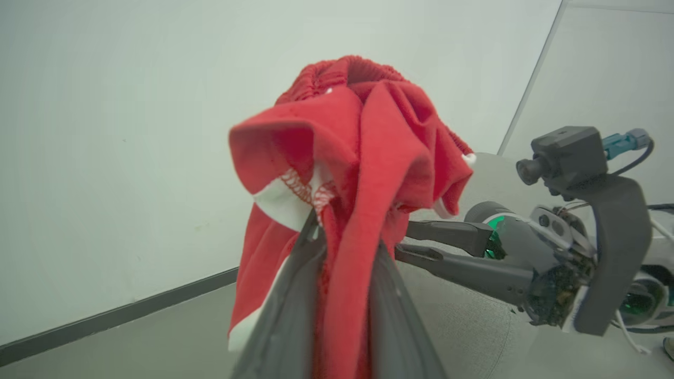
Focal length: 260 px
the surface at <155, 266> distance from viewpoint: 54.6 centimeters
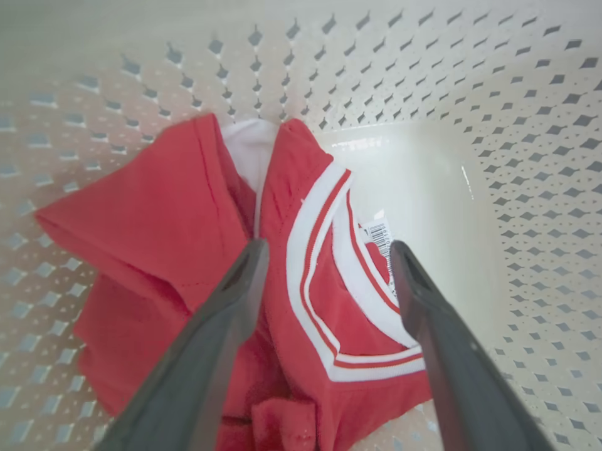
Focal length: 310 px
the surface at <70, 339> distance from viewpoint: 13.2 centimeters
